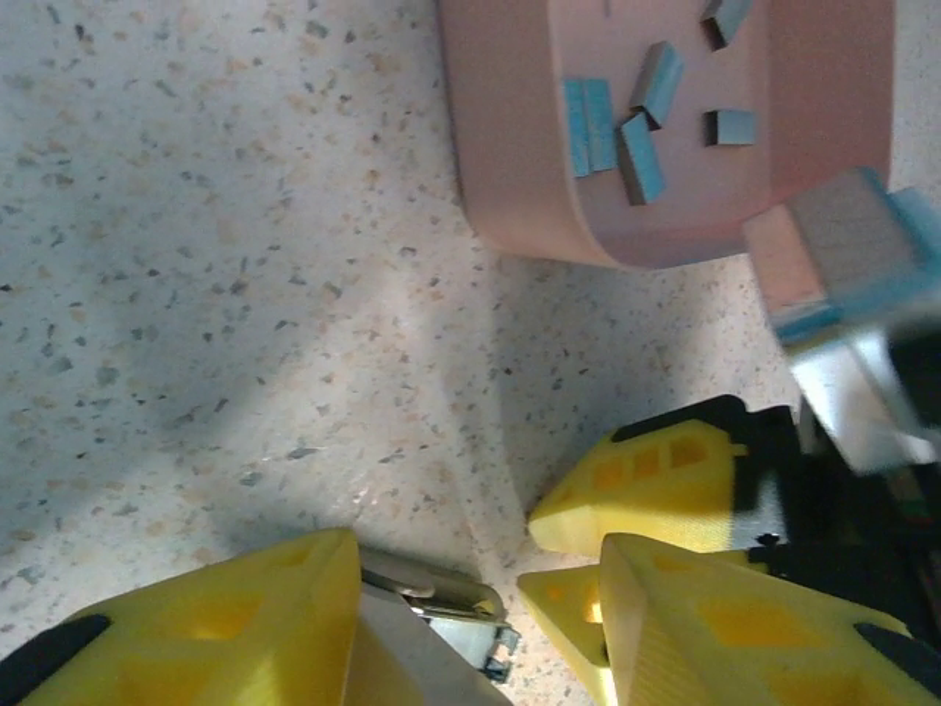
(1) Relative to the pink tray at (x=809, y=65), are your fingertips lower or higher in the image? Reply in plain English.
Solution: The fingertips are lower in the image.
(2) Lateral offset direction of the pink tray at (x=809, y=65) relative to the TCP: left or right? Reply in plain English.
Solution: Right, no doubt.
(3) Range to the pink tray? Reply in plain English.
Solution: 22.7 cm.
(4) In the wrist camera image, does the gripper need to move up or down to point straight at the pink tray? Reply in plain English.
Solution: Needs to go up.
